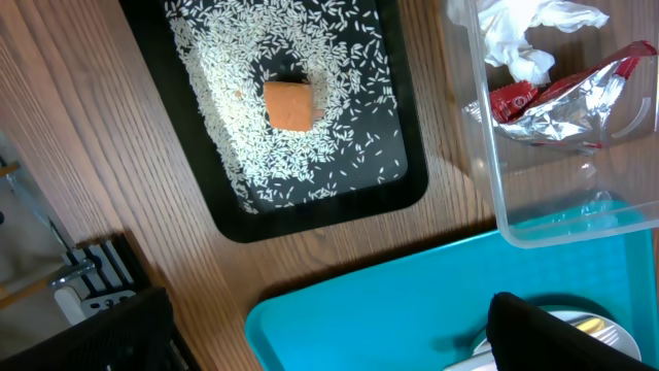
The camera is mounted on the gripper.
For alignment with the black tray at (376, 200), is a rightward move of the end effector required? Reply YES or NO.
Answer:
YES.
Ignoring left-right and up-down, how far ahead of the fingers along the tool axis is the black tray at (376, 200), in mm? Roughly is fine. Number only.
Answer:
198
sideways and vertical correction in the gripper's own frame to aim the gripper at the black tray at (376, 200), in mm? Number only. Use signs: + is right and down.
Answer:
[42, 74]
